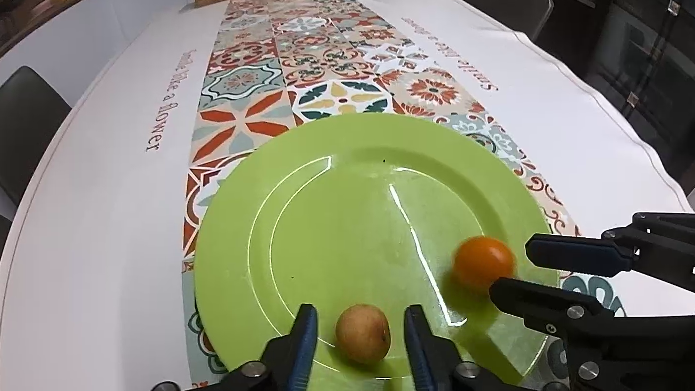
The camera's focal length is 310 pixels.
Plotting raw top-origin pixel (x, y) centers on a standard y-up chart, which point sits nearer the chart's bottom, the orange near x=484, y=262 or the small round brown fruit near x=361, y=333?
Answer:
the orange
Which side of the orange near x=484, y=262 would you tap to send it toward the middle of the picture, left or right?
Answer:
right
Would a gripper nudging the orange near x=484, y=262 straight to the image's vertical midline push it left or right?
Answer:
left
